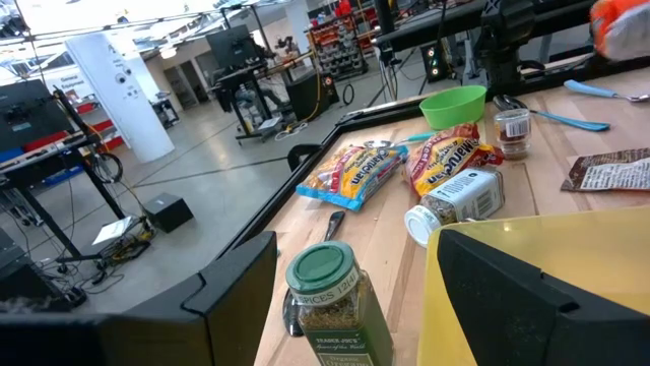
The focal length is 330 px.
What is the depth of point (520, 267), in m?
0.08
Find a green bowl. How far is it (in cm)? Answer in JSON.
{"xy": [448, 116], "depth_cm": 57.5}
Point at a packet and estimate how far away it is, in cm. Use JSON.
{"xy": [452, 151], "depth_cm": 38.8}
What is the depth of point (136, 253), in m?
2.88
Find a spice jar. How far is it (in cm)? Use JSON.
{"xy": [468, 197], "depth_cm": 32.6}
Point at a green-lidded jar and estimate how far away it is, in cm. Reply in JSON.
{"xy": [341, 320], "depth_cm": 20.2}
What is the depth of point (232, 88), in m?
4.39
